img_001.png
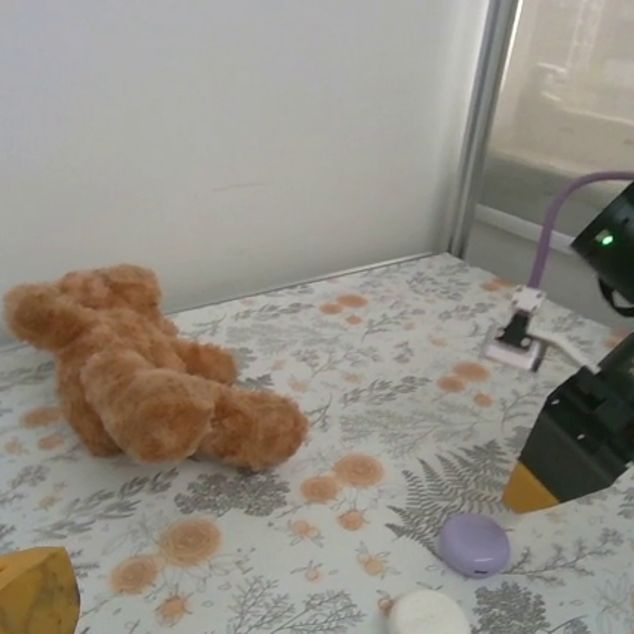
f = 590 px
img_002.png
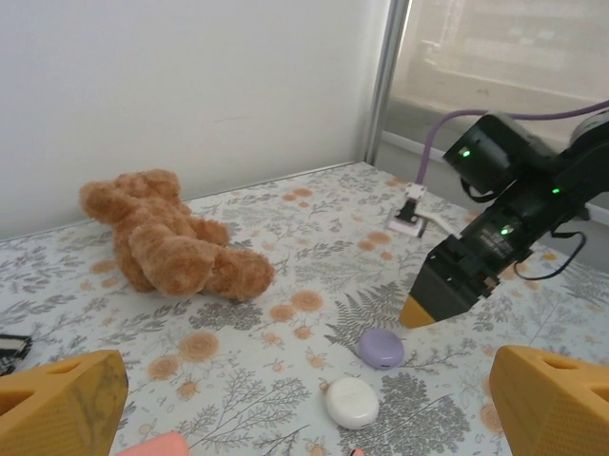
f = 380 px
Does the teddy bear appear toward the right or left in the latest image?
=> Left.
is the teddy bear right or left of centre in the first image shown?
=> Left.
